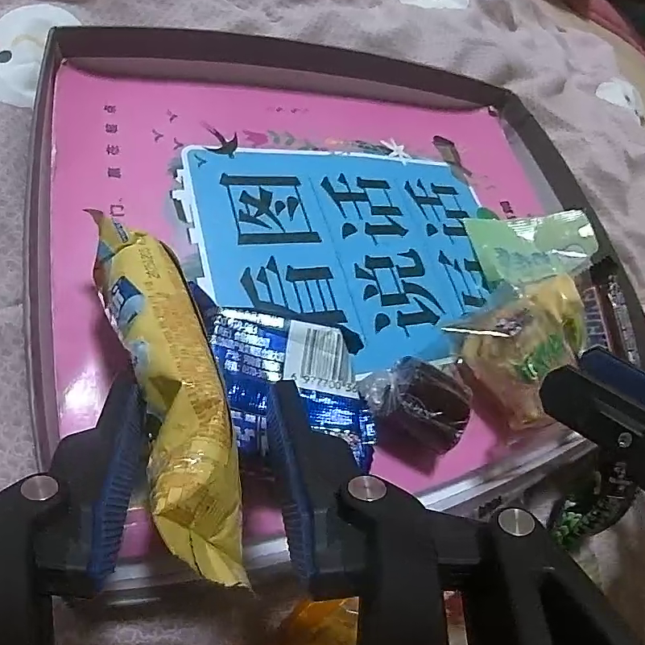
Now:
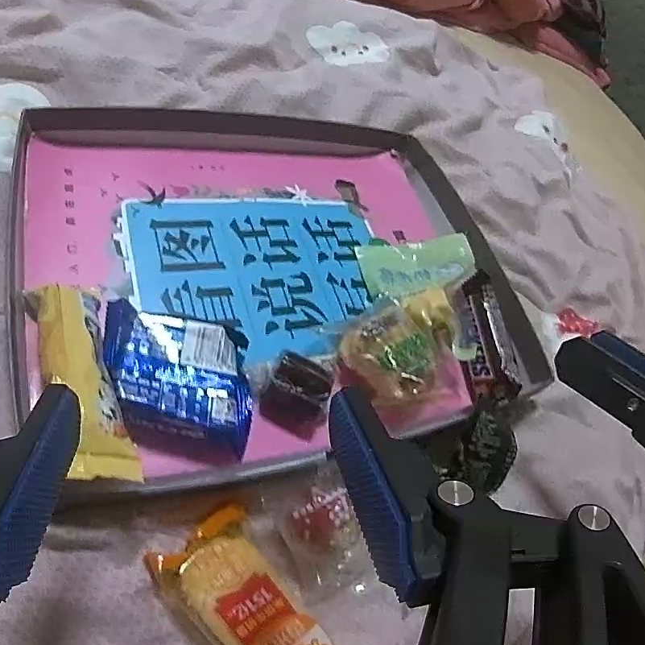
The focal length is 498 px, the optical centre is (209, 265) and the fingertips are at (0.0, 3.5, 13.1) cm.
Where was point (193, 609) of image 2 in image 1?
out of view
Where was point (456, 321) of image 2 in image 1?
[583, 318]
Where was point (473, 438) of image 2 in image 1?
[616, 469]
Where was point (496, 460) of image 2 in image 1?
[628, 493]
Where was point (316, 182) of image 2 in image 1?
[412, 137]
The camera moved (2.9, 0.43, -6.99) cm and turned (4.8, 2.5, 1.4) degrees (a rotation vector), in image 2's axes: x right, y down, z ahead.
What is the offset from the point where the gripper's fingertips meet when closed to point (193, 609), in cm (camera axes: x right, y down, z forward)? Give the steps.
Same point in image 1: out of view, so can't triangulate
Depth by eye ≈ 15.4 cm
Right of the camera ≈ -0.6 cm
Down from the camera ≈ 12.9 cm
Offset = (right, down, depth) − fingertips = (-0.6, 12.9, 15.4) − (0.0, 3.5, 13.1) = (-0.6, 9.4, 2.3) cm
Is that point where the fingertips would close? no
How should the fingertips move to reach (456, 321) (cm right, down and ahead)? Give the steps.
Same point in image 1: (583, 318)
Lens distortion: too large to triangulate
Depth by eye ≈ 26.5 cm
Right of the camera ≈ 14.5 cm
Down from the camera ≈ 3.3 cm
Offset = (right, down, depth) − fingertips = (14.5, 3.3, 26.5) − (0.0, 3.5, 13.1) = (14.5, -0.2, 13.4) cm
Is that point where the fingertips would close? no
